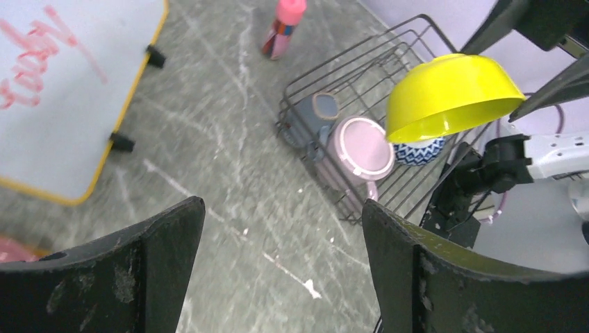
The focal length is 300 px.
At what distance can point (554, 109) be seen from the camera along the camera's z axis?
2.315 ft

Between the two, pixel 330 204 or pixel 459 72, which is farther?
pixel 330 204

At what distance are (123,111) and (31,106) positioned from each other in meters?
0.111

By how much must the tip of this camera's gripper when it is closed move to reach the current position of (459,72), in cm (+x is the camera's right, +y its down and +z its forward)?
(12.8, -8.8, 6.9)

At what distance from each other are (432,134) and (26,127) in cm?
40.5

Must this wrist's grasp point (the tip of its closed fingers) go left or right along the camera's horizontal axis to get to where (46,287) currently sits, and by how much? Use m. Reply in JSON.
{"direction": "left", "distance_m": 0.040}

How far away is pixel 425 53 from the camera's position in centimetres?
73.6

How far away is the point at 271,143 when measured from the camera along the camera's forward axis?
0.503 m

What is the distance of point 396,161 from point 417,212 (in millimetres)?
106

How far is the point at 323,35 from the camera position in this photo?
62.9 cm

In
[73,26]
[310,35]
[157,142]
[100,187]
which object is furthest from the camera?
[310,35]

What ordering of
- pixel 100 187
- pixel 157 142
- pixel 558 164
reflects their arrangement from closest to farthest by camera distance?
pixel 100 187
pixel 157 142
pixel 558 164

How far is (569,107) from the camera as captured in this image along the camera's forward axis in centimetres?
68.4

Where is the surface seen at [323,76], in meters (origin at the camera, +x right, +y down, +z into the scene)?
(0.056, -0.173, 0.564)

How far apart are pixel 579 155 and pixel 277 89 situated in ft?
1.590

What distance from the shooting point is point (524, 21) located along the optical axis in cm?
26.1

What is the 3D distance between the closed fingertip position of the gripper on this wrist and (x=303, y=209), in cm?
34.1

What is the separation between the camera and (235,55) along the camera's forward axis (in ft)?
1.748

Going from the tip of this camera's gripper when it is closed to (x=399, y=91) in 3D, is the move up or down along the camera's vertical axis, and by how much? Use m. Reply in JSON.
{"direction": "up", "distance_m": 0.082}

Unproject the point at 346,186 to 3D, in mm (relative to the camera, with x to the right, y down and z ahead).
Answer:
(75, 25, 423)

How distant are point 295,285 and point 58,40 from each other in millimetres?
423

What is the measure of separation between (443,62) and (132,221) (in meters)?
0.395

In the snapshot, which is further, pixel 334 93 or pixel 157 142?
pixel 334 93

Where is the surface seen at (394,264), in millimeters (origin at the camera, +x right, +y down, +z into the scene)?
(34, 32, 99)

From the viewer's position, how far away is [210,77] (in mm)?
500

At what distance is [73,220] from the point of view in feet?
1.207

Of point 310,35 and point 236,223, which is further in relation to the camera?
point 310,35
